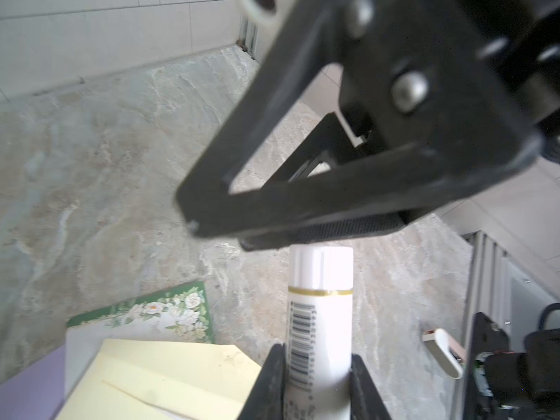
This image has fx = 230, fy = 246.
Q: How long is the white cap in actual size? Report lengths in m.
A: 0.022 metres
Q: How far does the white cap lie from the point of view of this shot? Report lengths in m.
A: 0.079 metres
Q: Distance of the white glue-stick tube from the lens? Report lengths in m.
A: 0.074 metres
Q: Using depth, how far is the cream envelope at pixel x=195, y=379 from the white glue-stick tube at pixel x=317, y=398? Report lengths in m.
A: 0.219 metres
